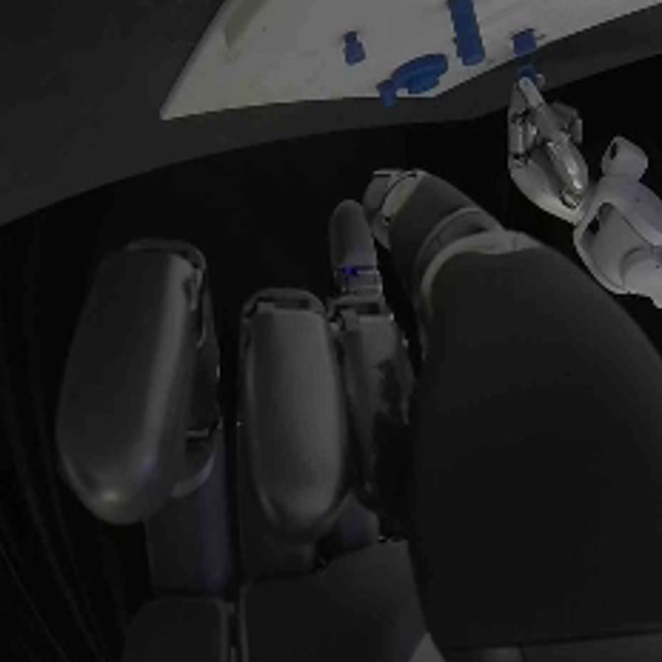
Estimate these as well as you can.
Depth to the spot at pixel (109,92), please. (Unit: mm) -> The spot at pixel (109,92) sits about 219mm away.
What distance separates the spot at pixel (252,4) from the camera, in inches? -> Looks like 6.5in.
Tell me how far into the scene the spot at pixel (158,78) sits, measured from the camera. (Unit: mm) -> Close to 232mm.
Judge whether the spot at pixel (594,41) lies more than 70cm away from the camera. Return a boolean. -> False
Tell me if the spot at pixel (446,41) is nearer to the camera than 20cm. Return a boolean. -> False
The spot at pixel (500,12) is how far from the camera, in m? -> I'd estimate 0.246m.
